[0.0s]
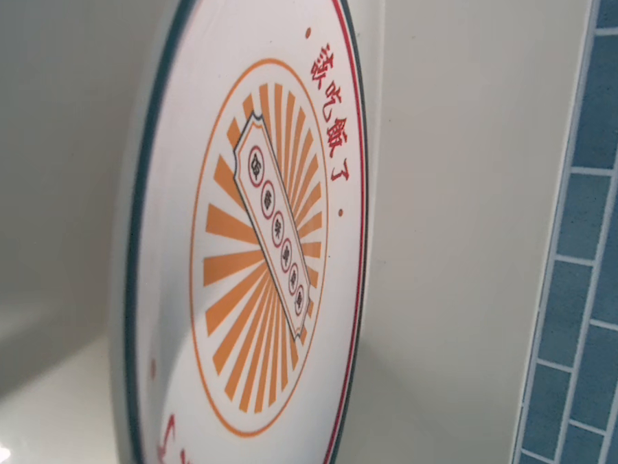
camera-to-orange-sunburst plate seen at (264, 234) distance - 13 centimeters.
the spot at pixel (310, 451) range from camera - 17 centimeters.
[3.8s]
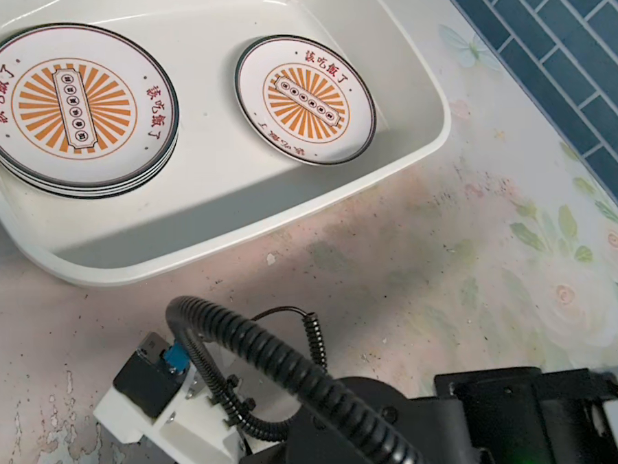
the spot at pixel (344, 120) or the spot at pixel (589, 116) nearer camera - The spot at pixel (344, 120).
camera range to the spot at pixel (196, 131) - 49 centimeters.
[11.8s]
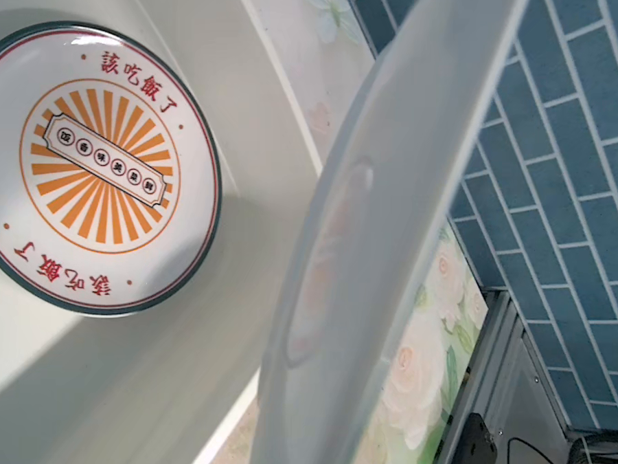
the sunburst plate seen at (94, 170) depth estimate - 29 centimeters.
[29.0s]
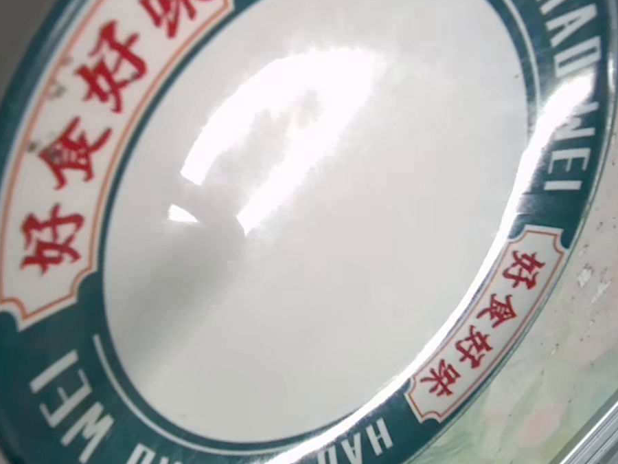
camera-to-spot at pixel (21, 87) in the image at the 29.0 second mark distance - 6 centimeters.
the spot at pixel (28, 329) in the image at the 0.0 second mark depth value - 9 centimeters.
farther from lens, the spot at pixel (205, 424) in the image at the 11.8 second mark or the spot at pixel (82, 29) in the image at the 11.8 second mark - The spot at pixel (82, 29) in the image at the 11.8 second mark.
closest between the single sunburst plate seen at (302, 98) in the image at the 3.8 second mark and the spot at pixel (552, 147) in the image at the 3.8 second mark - The single sunburst plate seen at (302, 98) in the image at the 3.8 second mark.
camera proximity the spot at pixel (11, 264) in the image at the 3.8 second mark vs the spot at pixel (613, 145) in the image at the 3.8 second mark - The spot at pixel (11, 264) in the image at the 3.8 second mark.
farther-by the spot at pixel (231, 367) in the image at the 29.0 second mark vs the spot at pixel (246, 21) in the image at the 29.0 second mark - 4 centimeters.
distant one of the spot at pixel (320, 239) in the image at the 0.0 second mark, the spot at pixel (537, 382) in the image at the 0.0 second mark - The spot at pixel (537, 382) in the image at the 0.0 second mark.
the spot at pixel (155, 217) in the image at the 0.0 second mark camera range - 7 centimeters.
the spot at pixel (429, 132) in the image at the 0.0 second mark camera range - 21 centimeters.
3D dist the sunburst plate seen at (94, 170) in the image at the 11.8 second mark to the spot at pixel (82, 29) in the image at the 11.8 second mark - 9 centimeters.
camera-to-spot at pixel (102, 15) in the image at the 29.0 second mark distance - 7 centimeters.
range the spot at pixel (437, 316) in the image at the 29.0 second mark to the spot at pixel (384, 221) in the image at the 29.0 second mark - 5 centimeters.
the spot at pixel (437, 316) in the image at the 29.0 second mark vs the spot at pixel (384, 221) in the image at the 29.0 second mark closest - The spot at pixel (384, 221) in the image at the 29.0 second mark.
